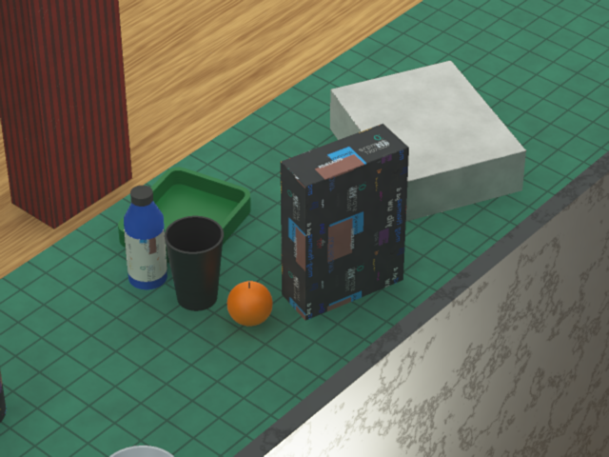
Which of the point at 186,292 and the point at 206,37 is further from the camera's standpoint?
the point at 206,37

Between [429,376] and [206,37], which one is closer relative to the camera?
[429,376]

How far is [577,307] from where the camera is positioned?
1945 mm

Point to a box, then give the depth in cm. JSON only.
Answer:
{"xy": [343, 220], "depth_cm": 238.3}

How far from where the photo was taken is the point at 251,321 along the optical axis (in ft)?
7.94

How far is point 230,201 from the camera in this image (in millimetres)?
2648

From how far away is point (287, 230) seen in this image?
2403mm

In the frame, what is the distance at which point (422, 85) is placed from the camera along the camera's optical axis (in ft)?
9.02

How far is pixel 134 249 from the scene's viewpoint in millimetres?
2462

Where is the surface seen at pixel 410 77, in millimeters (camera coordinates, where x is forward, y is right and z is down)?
(2764, 161, -229)

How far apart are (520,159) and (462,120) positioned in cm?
11.1

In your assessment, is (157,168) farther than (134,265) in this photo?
Yes

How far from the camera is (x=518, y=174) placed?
2647 millimetres

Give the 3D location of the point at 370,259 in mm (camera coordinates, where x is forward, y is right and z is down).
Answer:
(2456, 89, 42)

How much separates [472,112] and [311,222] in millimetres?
449

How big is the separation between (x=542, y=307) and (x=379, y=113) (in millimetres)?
867

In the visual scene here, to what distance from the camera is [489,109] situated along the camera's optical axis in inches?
106.29

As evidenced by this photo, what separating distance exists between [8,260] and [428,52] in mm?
1315
